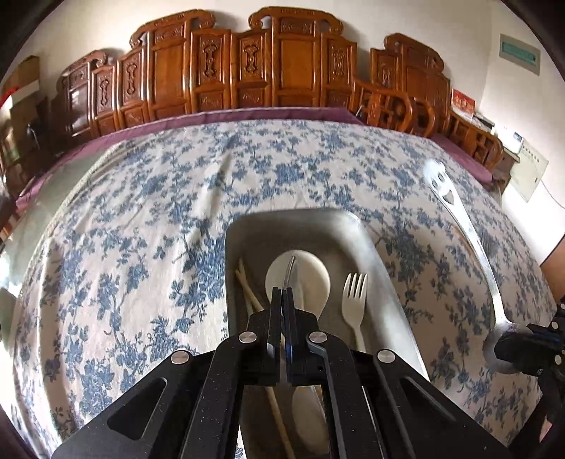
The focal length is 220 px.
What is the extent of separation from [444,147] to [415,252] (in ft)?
3.345

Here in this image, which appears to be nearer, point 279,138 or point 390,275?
point 390,275

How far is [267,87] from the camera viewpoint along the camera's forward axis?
94.8 centimetres

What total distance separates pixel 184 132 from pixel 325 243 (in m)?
0.471

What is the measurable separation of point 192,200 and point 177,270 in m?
0.120

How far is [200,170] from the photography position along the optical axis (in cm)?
34.1

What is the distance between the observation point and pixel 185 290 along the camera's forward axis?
0.194 metres

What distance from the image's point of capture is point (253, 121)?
0.513 meters

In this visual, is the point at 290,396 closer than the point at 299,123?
Yes

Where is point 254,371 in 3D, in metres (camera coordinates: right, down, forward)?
(-0.010, 0.046, 0.066)

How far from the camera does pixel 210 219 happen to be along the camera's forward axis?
0.262m

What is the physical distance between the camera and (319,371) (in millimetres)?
66

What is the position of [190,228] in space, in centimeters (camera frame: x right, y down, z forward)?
(-11.2, -1.4, 25.0)

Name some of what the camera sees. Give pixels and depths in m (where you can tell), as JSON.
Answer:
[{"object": "open tablecloth", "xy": [141, 219], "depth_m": 0.258}, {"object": "steel spoon", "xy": [289, 270]}, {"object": "metal tray", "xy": [366, 254], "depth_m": 0.185}]

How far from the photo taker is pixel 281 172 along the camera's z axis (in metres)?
0.339

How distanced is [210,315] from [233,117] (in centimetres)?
95.6

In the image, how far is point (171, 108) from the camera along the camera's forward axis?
92.8cm

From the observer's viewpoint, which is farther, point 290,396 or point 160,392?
point 290,396
